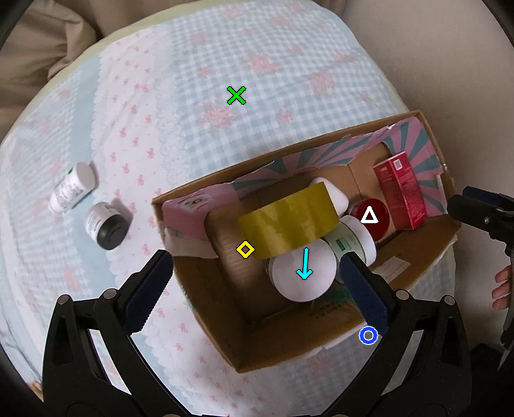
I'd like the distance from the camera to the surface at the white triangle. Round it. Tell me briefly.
About 8 inches.
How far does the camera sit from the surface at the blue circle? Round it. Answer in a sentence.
It's about 8 inches away.
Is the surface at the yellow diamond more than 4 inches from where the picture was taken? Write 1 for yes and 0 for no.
1
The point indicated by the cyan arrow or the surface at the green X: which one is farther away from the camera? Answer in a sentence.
The surface at the green X sits farther back.
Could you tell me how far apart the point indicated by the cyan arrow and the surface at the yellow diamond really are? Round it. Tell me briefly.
Looks like 3 inches.
